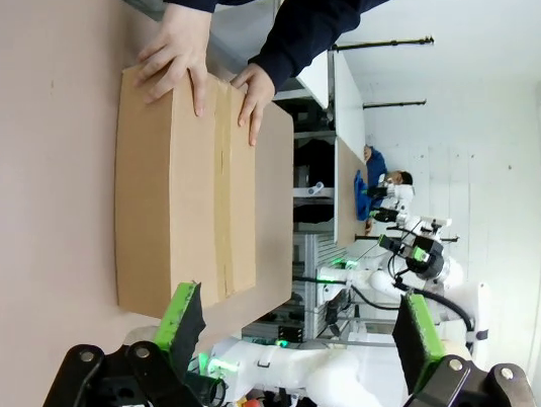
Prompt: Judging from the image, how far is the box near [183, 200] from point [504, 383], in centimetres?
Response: 44 centimetres

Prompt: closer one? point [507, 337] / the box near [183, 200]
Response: The box near [183, 200]

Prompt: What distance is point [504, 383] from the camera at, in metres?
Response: 0.08 metres

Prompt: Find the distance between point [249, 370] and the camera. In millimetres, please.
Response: 912 millimetres

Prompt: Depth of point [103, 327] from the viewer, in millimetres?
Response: 457 millimetres

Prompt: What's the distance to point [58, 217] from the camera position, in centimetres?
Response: 40 centimetres

